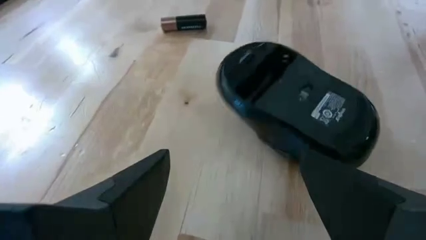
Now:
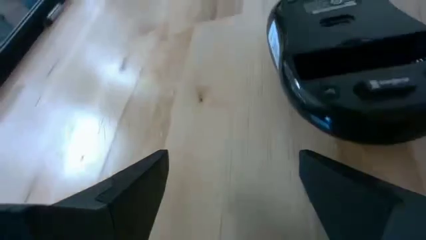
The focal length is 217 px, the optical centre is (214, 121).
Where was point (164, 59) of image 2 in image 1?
[158, 59]
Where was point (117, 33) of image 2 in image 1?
[113, 21]
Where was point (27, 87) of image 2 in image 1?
out of view
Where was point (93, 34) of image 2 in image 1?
[86, 14]
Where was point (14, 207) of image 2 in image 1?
on the gripper
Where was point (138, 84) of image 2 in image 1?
[128, 74]
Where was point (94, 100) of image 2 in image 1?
[76, 76]
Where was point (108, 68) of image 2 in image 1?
[98, 51]
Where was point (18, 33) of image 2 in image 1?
out of view
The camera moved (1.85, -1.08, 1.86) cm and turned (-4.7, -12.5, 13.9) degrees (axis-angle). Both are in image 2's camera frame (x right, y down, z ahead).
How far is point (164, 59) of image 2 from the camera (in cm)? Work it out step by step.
Same point in image 1: (158, 59)
Lens distortion: small
With the camera's turn undone = (158, 59) rotated by (4.7, 12.5, -13.9) degrees = (190, 52)
Parallax in x = 190 − 164 = 26 px
Pixels from centre = 190 − 214 = -24 px
Depth = (focal length × move right − pixels from centre × move ahead) / parallax = (217 × 1.85 − (-24) × 1.86) / 26 = (401.45 − (-44.64)) / 26 = 446.09 / 26 = 17.2 cm
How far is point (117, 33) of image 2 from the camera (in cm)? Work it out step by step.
Same point in image 1: (113, 21)
Lens distortion: small
With the camera's turn undone = (113, 21) rotated by (4.7, 12.5, -13.9) degrees = (142, 29)
Parallax in x = 142 − 117 = 25 px
Pixels from centre = 142 − 214 = -72 px
Depth = (focal length × move right − pixels from centre × move ahead) / parallax = (217 × 1.85 − (-72) × 1.86) / 25 = (401.45 − (-133.92)) / 25 = 535.37 / 25 = 21.4 cm
